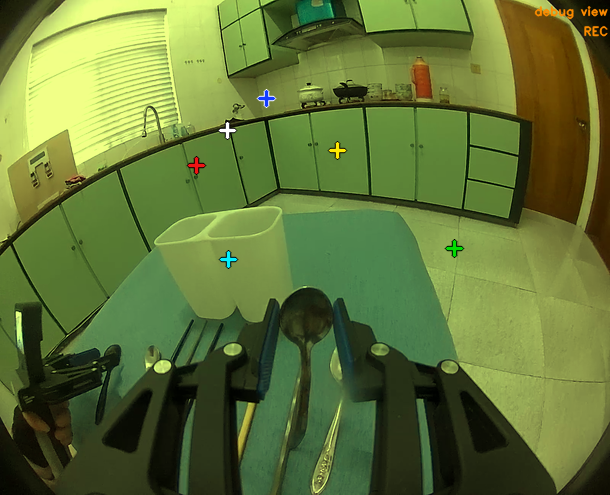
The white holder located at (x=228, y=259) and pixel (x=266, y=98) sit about 2.78 m from each other.
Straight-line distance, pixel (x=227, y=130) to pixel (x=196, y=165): 0.41 m.
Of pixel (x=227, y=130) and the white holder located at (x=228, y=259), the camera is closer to the white holder located at (x=228, y=259).
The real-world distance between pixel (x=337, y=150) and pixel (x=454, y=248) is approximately 1.12 m.
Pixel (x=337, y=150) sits 1.71 m from the camera.
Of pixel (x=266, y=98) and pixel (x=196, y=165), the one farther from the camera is pixel (x=266, y=98).
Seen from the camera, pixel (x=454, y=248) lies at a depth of 1.14 m.
